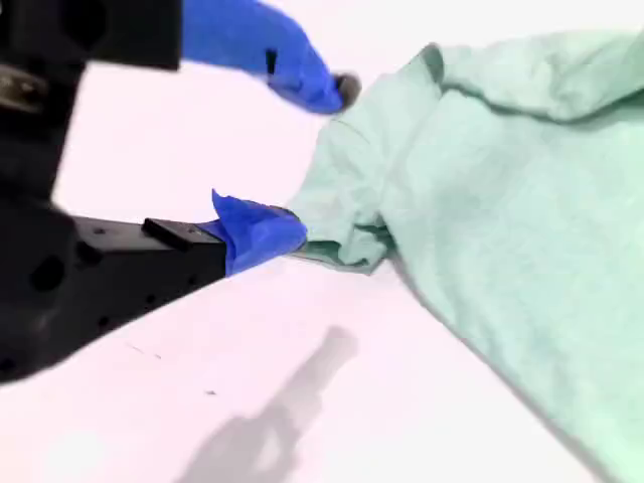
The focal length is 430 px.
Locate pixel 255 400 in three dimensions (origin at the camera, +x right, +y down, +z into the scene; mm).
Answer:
(-36, 76, 179)

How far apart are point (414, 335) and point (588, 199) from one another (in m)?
0.092

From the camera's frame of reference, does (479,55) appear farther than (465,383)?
Yes

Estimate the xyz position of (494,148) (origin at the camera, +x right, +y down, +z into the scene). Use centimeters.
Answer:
(7.2, -4.5, 21.0)

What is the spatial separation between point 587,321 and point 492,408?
4.5 centimetres

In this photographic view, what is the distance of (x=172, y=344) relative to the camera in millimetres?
214

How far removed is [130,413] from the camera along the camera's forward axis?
0.197m

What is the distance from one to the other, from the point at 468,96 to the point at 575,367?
15.7cm

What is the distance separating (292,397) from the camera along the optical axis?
17.4 centimetres

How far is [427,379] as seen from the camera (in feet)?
0.522

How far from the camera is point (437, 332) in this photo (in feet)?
0.557

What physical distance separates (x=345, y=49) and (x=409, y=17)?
5.5 cm

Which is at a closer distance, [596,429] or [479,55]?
[596,429]

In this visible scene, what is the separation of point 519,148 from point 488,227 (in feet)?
0.166

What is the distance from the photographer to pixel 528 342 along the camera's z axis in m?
0.150

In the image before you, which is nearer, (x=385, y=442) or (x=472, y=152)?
(x=385, y=442)

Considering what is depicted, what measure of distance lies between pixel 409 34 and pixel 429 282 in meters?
0.238

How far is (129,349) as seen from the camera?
0.222 metres

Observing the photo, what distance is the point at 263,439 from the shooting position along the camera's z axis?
6.59 inches

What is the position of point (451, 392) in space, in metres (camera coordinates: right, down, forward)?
(0.037, 0.062, 0.153)

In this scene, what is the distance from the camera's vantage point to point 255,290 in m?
0.217
